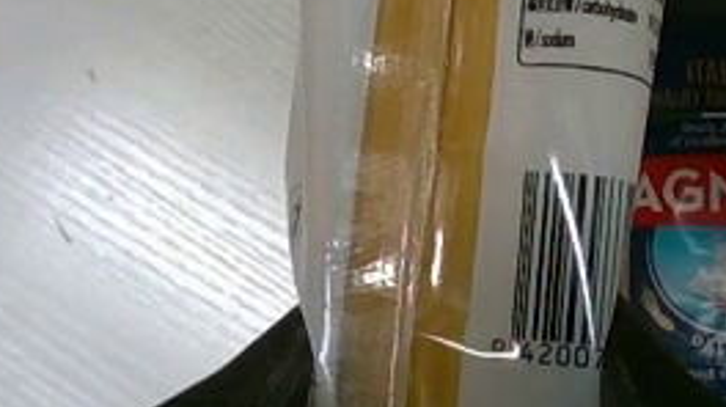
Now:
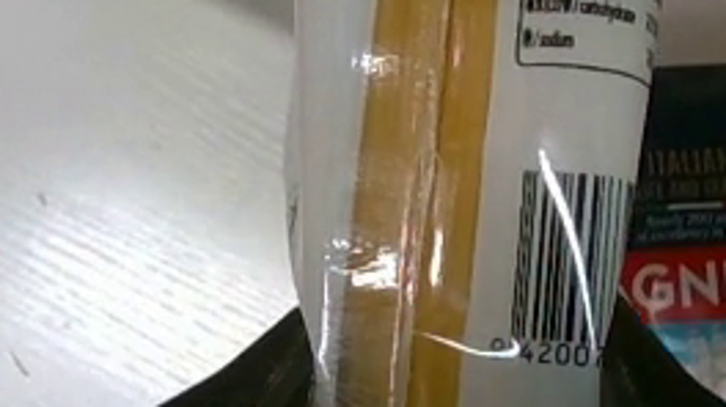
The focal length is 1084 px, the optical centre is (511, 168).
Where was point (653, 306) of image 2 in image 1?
[680, 208]
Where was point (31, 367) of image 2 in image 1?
[75, 235]
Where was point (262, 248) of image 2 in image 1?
hidden
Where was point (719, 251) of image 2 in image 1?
out of view
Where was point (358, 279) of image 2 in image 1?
moved
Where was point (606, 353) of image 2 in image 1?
on the gripper
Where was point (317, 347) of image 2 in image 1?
on the gripper
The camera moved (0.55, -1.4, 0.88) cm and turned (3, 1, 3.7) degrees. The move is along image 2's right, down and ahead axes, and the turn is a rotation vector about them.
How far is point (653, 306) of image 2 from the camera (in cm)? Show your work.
In image 1: (680, 208)
Lens distortion: small
Corrected for the turn = (680, 208) rotated by (-3, -1, -3.7) degrees = (665, 254)
Disparity in y = 254 - 306 = -52 px
Pixels from centre = 254 - 168 = 86 px
Depth = (focal length * move down - pixels from centre * move ahead) / disparity = (1084 * (-1.4) - 86 * 0.88) / (-52) = (-1517.6 - 75.68) / (-52) = -1593.28 / (-52) = 30.6 cm
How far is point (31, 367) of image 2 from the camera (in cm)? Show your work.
In image 1: (75, 235)
Lens distortion: small
Corrected for the turn = (75, 235) rotated by (-3, -1, -3.7) degrees = (58, 322)
Disparity in y = 322 - 367 = -45 px
Pixels from centre = 322 - 168 = 154 px
Depth = (focal length * move down - pixels from centre * move ahead) / disparity = (1084 * (-1.4) - 154 * 0.88) / (-45) = (-1517.6 - 135.52) / (-45) = -1653.12 / (-45) = 36.7 cm
